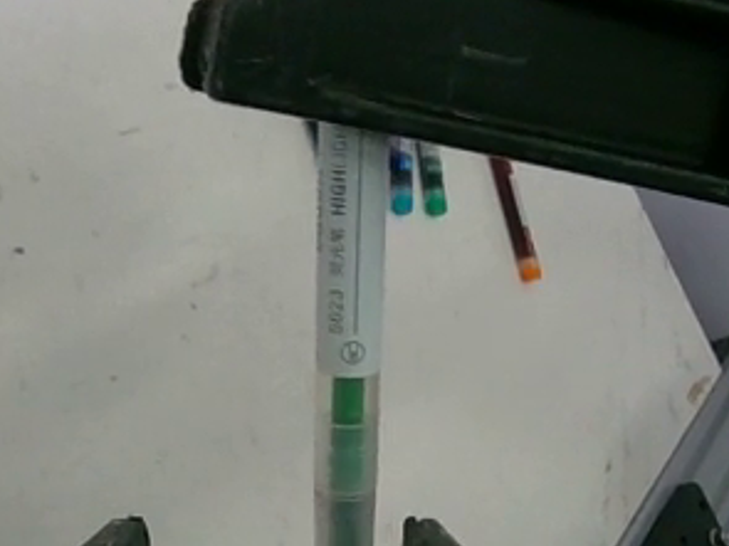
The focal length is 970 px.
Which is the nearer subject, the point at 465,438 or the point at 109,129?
the point at 109,129

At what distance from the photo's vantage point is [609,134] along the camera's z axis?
13.5 centimetres

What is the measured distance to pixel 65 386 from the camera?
0.946 ft

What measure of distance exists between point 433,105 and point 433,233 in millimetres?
338

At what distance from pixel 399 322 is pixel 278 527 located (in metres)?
0.122

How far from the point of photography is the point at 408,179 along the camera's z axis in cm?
45.9

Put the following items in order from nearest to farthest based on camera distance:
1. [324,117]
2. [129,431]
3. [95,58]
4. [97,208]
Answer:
[324,117], [129,431], [97,208], [95,58]

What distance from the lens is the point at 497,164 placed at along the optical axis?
0.527 meters

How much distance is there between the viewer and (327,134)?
0.430 feet

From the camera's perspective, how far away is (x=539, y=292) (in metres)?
0.519

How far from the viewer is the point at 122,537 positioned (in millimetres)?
124

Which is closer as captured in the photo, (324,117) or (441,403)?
(324,117)

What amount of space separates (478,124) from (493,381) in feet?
1.109

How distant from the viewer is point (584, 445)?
0.497 m

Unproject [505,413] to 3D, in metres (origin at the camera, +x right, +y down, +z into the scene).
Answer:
(0.067, 0.067, 0.456)

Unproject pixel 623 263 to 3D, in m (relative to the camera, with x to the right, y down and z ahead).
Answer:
(0.162, -0.005, 0.608)

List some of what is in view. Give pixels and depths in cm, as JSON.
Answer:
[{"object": "green pen", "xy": [349, 270], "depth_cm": 13.3}]

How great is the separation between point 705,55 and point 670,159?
0.014 m
